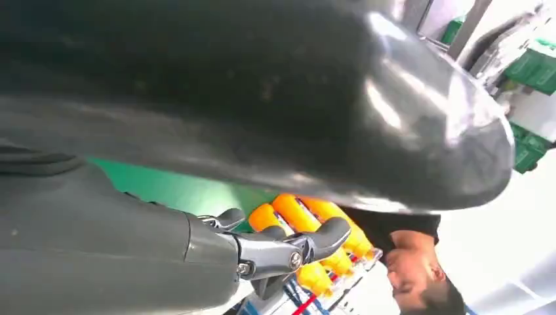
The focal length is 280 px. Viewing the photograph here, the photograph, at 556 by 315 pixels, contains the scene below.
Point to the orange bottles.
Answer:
[307,227]

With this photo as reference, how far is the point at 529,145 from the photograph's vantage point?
2.87m

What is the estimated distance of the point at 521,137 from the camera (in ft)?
9.54
